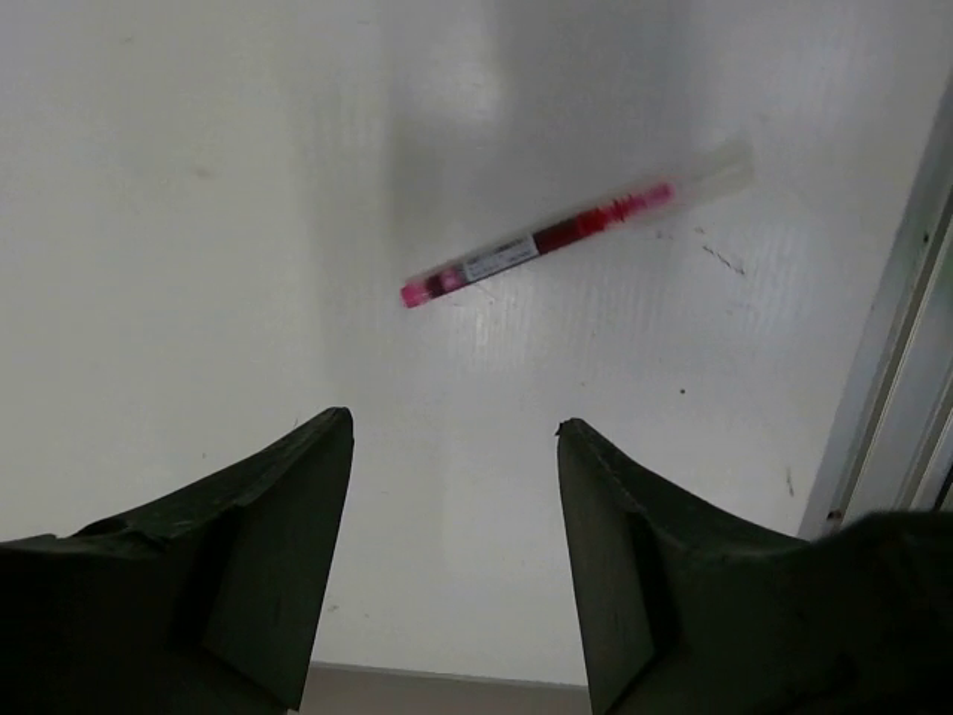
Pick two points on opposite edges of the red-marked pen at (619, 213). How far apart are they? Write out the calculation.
True span ≈ 14.2 cm
Opposite edges: (406, 304), (749, 159)
Apparent span = √((749 - 406)² + (304 - 159)²) = 372 px
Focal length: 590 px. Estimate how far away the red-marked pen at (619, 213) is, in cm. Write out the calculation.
Distance from the camera = focal length · true span / apparent span = 590 · 14.2 / 372 = 22.5 cm
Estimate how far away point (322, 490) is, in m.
0.123
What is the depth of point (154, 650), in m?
0.063
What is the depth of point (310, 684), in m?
0.378
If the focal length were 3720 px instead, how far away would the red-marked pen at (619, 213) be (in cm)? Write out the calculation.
Distance from the camera = focal length · true span / apparent span = 3720 · 14.2 / 372 = 142.0 cm
